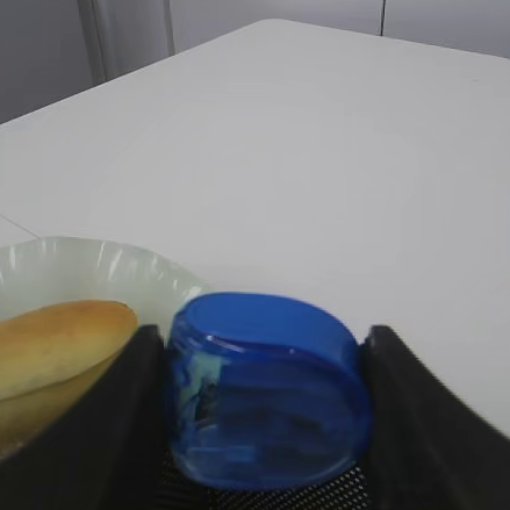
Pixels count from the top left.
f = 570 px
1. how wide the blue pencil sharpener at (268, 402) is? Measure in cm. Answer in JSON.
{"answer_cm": 3.6}
